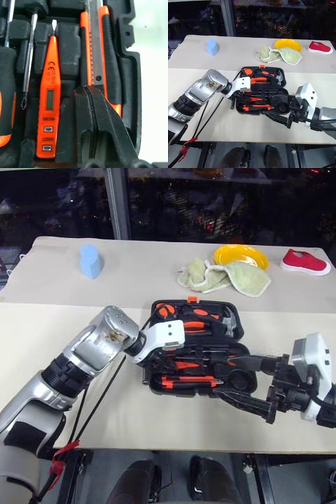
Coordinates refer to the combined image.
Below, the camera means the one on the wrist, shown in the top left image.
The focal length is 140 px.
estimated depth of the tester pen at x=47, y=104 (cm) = 11.5
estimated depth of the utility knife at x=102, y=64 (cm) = 12.9
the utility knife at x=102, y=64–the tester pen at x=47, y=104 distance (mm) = 60
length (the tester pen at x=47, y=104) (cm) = 12.7
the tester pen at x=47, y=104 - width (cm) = 1.7
